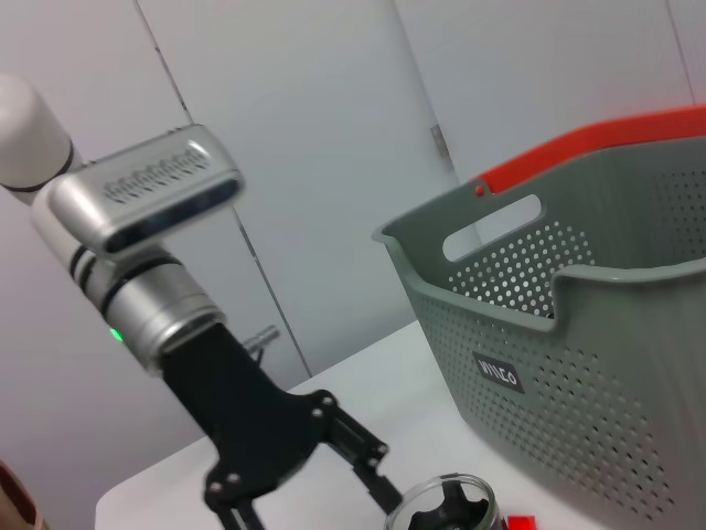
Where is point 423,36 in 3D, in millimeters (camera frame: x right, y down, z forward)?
(79, -289, 834)

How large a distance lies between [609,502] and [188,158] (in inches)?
12.50

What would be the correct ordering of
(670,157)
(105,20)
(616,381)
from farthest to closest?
1. (105,20)
2. (670,157)
3. (616,381)

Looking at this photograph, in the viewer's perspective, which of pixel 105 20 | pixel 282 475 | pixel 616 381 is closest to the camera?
pixel 616 381

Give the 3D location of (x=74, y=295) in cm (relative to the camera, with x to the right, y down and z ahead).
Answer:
(-34.8, 3.2, 82.4)

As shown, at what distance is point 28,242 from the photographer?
796 mm

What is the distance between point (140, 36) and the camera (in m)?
0.78

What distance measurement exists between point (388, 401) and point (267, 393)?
317 millimetres

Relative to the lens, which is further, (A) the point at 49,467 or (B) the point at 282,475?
(A) the point at 49,467

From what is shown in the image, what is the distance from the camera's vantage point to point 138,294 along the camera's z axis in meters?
0.41

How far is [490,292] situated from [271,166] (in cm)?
35.3

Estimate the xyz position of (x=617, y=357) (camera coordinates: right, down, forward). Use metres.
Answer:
(0.123, 0.042, 0.322)

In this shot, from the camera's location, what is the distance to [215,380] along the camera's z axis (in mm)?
405

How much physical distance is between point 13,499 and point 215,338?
183.1cm

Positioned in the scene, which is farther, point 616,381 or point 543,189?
point 543,189

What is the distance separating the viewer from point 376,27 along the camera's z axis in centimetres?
84.3

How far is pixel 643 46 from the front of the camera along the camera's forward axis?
0.57 meters

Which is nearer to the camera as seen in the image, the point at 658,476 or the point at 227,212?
the point at 658,476

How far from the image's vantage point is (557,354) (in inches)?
14.47

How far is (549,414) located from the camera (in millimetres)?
412

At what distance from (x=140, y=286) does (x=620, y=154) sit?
1.429 feet

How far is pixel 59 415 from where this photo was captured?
0.85 meters

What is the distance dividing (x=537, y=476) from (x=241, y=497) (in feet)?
0.71
